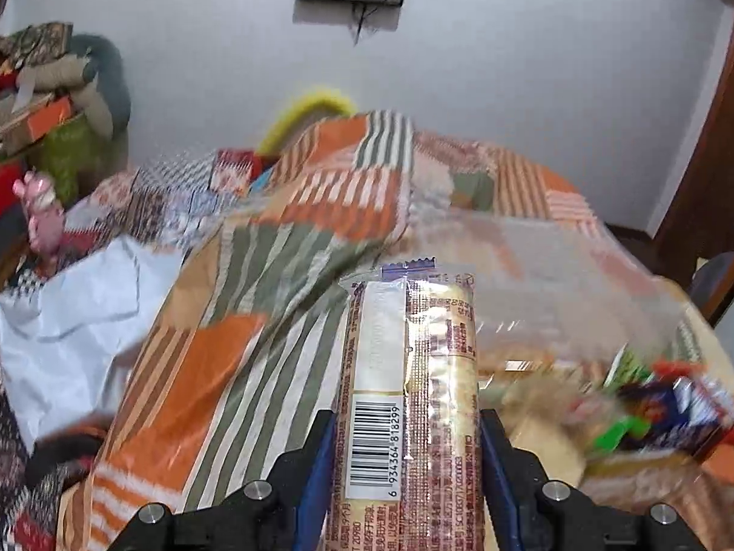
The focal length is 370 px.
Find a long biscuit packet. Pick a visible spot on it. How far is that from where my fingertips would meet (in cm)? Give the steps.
Where the fingertips would meet: at (408, 422), depth ≈ 13.1 cm
Long biscuit packet: at (403, 536), depth ≈ 8.3 cm
Forward = object depth - fingertip depth = 8.3 - 13.1 = -4.8 cm
Right of the fingertips ≈ -0.1 cm
Down from the fingertips ≈ 1.8 cm
Distance = √(forward² + right² + down²) = √((-4.8)² + (-0.1)² + 1.8²) = 5.1 cm
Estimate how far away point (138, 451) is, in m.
0.22
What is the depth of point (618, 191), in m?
1.87
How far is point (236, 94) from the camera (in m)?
1.16
